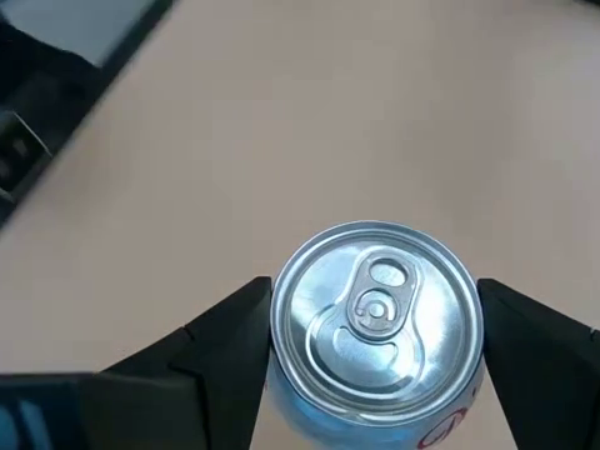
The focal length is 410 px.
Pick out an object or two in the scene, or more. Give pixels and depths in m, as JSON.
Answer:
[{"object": "silver can", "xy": [375, 316], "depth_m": 0.098}]

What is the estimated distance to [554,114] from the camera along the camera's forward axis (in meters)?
0.378

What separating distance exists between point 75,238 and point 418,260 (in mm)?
264

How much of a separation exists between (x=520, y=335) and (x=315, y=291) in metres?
0.048

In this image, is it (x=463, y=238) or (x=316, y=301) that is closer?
(x=316, y=301)

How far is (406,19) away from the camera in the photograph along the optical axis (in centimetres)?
42.0

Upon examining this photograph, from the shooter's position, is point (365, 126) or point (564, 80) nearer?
point (365, 126)

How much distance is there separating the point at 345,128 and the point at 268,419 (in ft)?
0.773

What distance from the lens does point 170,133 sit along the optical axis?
13.27 inches

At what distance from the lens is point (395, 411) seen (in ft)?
0.287

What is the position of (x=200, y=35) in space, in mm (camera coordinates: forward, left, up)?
(387, 92, 177)

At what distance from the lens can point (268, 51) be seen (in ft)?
1.263

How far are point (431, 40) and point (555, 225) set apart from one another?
8.87 inches

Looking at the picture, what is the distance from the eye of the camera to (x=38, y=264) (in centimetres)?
28.3

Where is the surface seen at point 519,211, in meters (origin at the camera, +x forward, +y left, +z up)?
(0.327, -0.186, 0.011)

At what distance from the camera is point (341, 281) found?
0.344ft

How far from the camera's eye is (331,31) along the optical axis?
1.324ft
